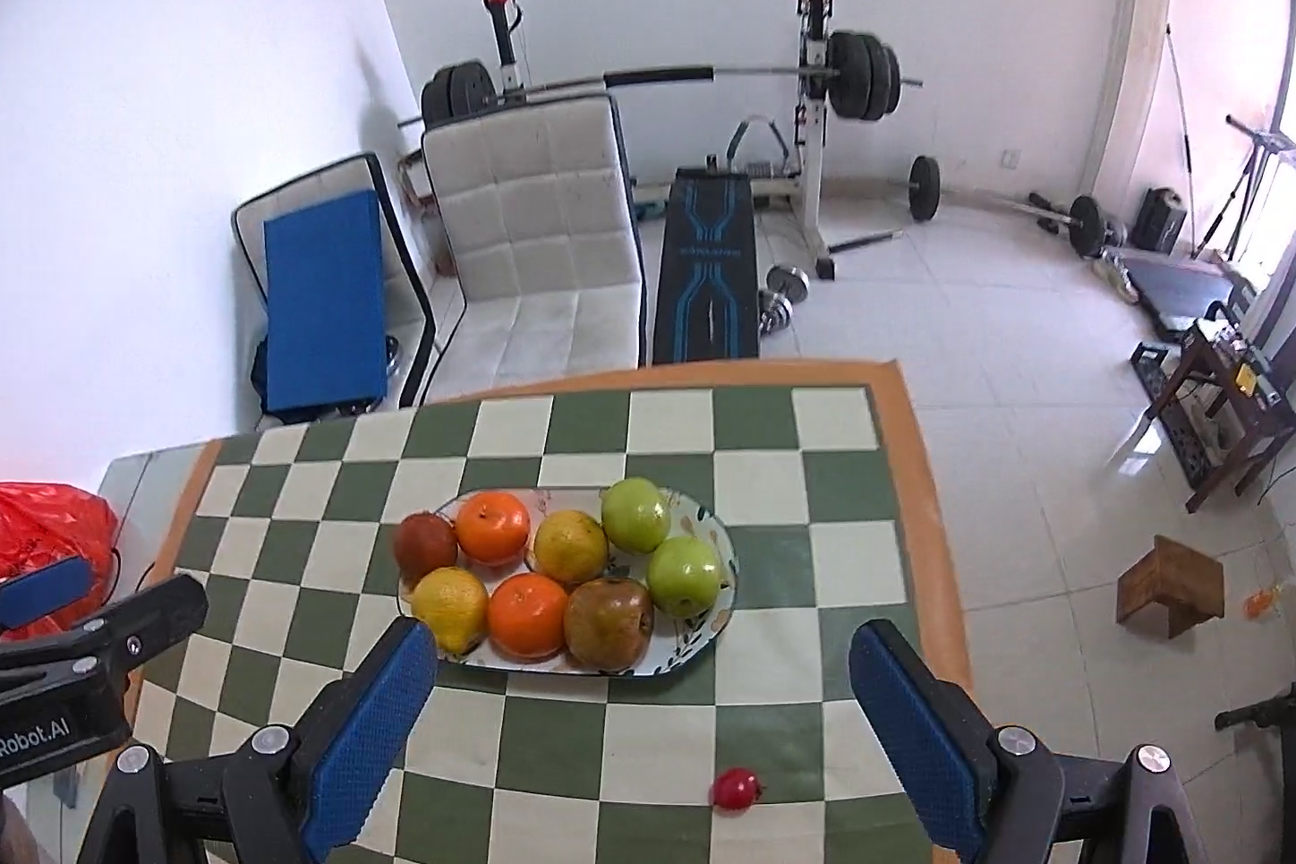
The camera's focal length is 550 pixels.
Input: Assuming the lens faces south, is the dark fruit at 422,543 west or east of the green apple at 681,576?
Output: east
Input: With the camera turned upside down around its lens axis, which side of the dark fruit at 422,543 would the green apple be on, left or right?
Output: left
